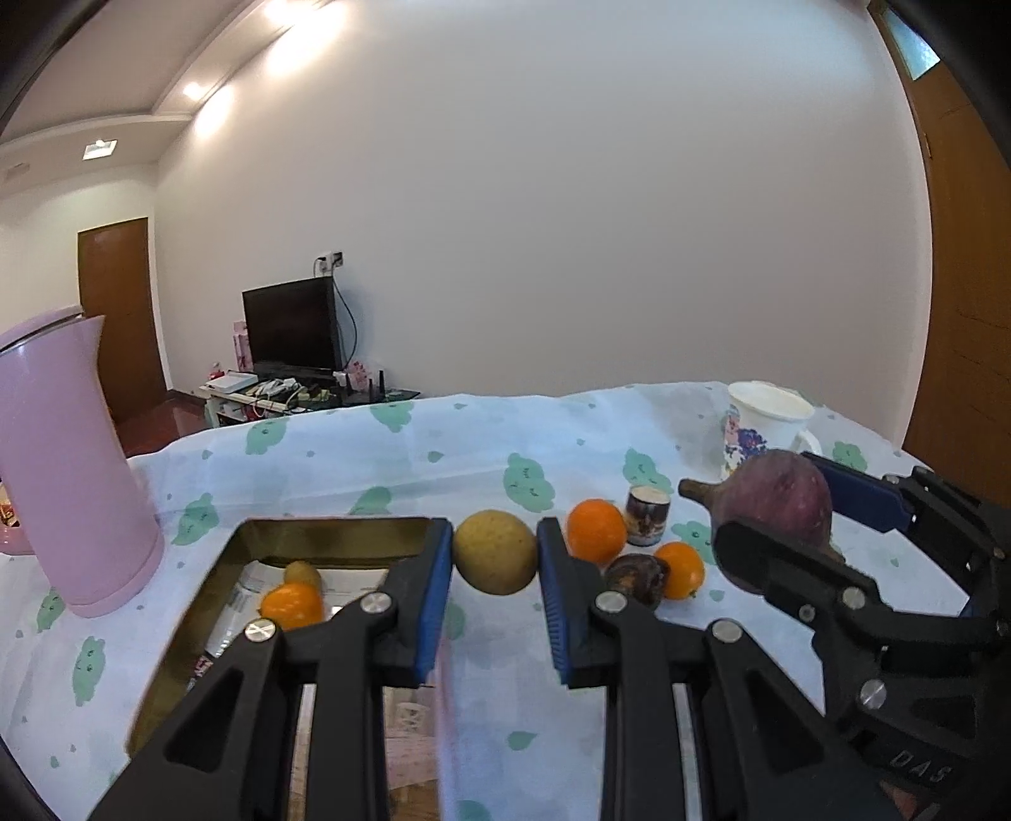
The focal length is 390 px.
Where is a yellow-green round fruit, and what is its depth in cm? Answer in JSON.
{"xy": [493, 545], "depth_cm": 10.6}
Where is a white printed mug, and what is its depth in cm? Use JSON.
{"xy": [766, 417], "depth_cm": 28.2}
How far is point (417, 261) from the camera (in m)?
1.428
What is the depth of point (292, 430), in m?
0.342
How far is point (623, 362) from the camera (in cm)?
126.6
